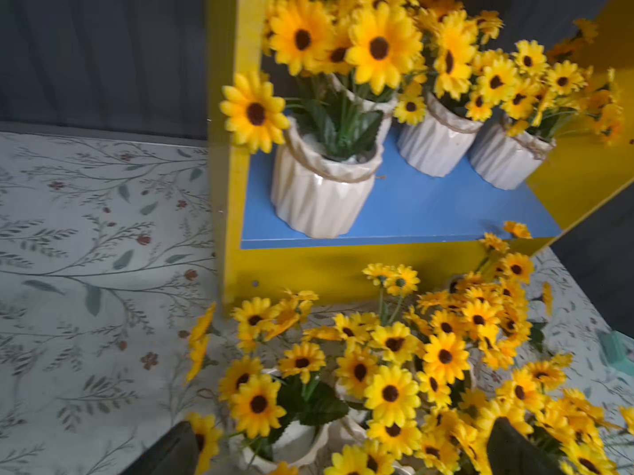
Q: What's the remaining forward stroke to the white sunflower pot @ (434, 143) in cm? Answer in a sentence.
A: In the pointing direction, the distance still to close between the jaws and the white sunflower pot @ (434, 143) is 35.1 cm.
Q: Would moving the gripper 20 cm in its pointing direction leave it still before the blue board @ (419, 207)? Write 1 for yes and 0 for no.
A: 1
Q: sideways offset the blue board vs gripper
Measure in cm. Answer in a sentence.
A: The side offset from the fingertips to the blue board works out to 9.8 cm to the right.
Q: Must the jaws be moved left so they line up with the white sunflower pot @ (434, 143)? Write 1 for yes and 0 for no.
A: 0
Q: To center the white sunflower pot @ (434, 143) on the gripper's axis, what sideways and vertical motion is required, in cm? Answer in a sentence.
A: The sideways and vertical offset from the gripper's axis to the white sunflower pot @ (434, 143) is 12.1 cm to the right and 4.6 cm up.
